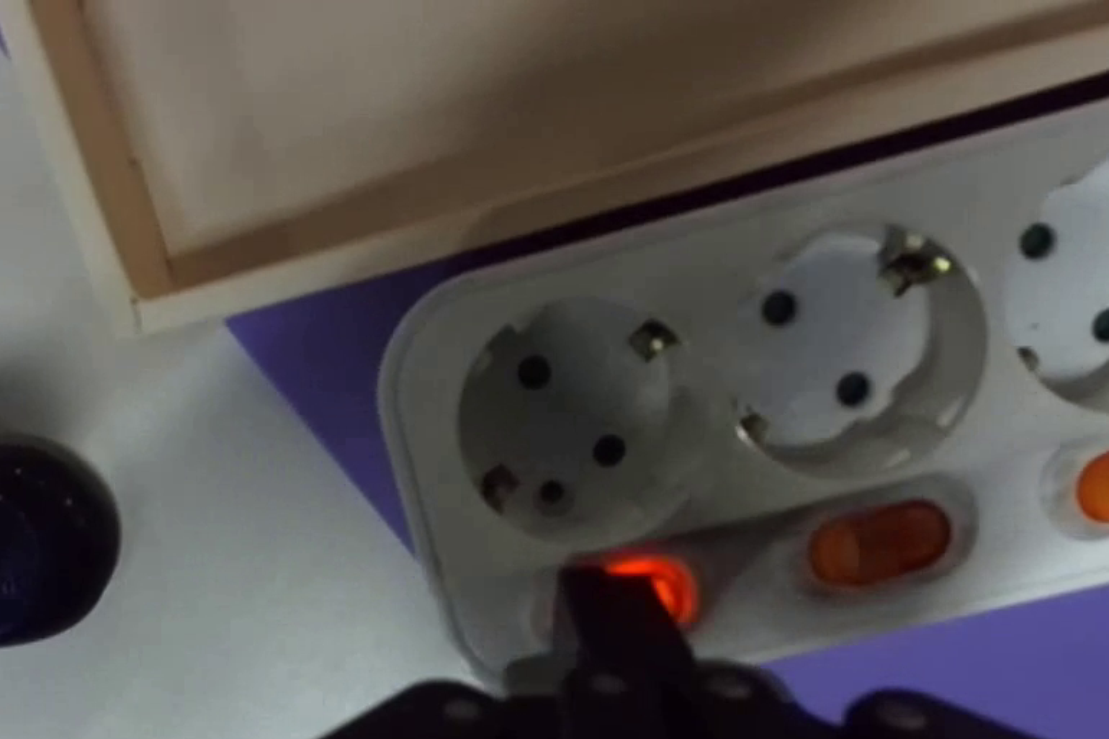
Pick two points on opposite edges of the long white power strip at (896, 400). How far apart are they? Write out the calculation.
Actual size ≈ 7.3 cm
Endpoints: (844, 173), (947, 618)
Apparent size = √((947 - 844)² + (618 - 173)²) = 457 px
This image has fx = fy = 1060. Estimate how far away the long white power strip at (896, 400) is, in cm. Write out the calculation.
Distance from the camera = focal length · actual size / apparent size = 1060 · 7.3 / 457 = 16.9 cm
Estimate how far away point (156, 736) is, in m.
0.223
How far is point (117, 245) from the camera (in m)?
0.174
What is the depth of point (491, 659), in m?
0.177
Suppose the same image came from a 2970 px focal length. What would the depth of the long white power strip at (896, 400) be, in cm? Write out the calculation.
Distance from the camera = focal length · actual size / apparent size = 2970 · 7.3 / 457 = 47.4 cm
